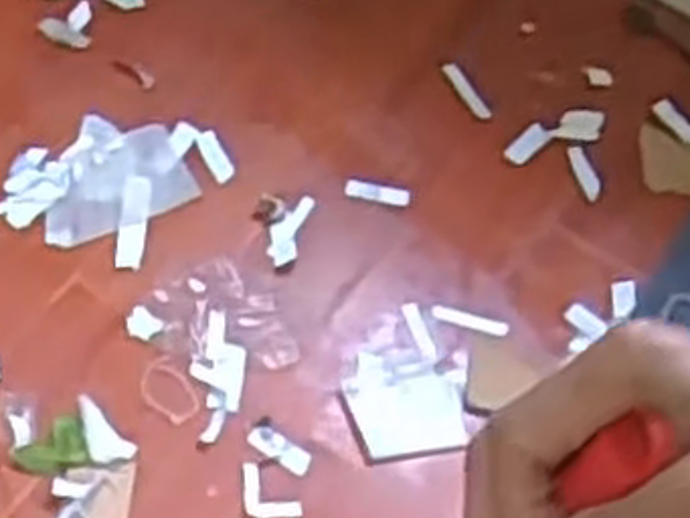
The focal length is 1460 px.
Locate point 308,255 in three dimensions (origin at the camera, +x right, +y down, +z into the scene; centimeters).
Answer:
(-4.3, -0.3, 170.3)

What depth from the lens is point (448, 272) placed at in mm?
1724

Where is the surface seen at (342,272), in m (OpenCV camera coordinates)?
(-0.004, 0.015, 1.693)

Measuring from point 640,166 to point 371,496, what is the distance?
22.42 inches

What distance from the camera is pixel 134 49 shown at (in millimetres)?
1838

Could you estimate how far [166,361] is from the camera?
1.58 meters

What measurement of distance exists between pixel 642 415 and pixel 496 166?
4.591 ft

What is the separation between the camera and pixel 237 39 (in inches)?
73.61

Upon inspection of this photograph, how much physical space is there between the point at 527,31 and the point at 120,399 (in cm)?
76.8

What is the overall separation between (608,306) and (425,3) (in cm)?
49.3

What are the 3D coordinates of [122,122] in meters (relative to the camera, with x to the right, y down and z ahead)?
(-0.270, -0.166, 1.762)

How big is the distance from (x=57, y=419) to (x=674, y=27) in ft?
3.17

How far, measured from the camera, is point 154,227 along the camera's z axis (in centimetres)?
169.9

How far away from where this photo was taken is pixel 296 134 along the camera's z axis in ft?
5.91

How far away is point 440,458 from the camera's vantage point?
158.0cm

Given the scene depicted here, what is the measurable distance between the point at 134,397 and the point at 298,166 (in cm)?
38.9

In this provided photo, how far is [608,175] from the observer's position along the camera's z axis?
6.001ft

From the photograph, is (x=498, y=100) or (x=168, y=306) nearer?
(x=168, y=306)

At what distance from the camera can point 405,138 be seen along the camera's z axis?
1.82m
